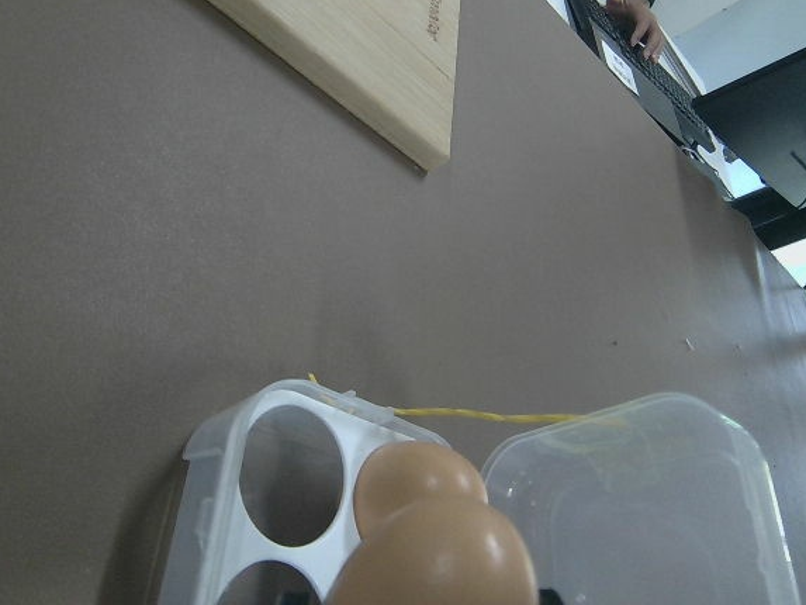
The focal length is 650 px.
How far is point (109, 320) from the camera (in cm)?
21.3
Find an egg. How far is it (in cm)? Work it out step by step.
Pixel: (407, 472)
Edge pixels: (354, 498), (469, 462)
Span in the image = √((469 - 354)² + (498 - 462)²) = 121 px
Physical span ≈ 4.0 cm
Depth = focal length · physical span / span in the image = 650 · 4.0 / 121 = 21.5 cm
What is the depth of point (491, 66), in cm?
48.7
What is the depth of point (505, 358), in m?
0.366
